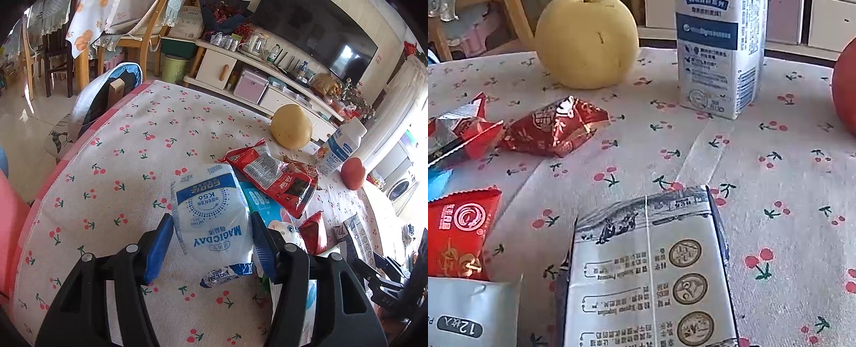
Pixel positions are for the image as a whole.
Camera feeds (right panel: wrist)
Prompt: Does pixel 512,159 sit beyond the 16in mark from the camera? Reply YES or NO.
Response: NO

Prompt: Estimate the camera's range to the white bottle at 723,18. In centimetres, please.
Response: approx. 21.1cm

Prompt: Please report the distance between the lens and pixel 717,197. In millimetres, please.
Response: approx. 198mm

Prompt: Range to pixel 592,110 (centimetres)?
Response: approx. 23.7cm

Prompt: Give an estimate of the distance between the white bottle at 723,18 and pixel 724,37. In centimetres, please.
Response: approx. 1.3cm

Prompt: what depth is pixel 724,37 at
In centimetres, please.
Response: approx. 21.9cm

